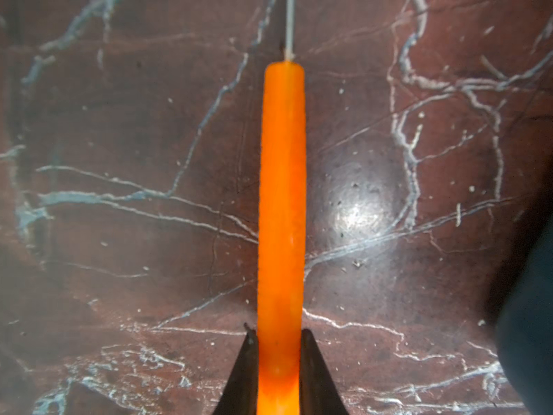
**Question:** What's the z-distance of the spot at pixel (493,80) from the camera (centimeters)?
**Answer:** roughly 7.1 cm

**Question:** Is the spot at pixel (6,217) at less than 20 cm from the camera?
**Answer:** yes

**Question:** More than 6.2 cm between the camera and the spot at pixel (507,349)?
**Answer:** yes

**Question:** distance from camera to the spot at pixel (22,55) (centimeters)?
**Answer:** roughly 6.9 cm

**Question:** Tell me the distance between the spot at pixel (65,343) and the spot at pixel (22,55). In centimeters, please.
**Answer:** roughly 11.9 cm

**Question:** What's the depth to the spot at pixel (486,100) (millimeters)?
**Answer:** roughly 73 mm

